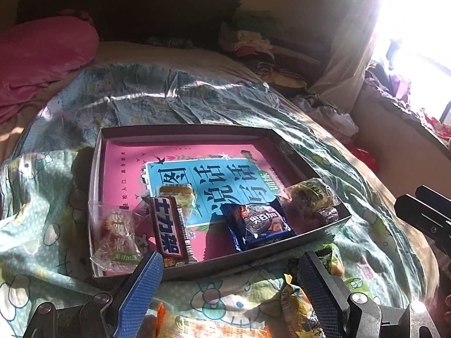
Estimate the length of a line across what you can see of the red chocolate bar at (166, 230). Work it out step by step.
True size ≈ 2.8 cm
Endpoints: (154, 233), (185, 226)
Size in pixels = √((185 - 154)² + (233 - 226)²) = 32 px
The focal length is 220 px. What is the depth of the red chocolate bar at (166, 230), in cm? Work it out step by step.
Distance = focal length × true size / size in pixels = 220 × 2.8 / 32 = 19.2 cm
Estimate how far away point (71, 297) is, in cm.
12.3
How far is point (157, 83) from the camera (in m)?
0.50
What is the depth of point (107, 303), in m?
0.07
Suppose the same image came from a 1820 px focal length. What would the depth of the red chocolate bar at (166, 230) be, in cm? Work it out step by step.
Distance = focal length × true size / size in pixels = 1820 × 2.8 / 32 = 159.2 cm
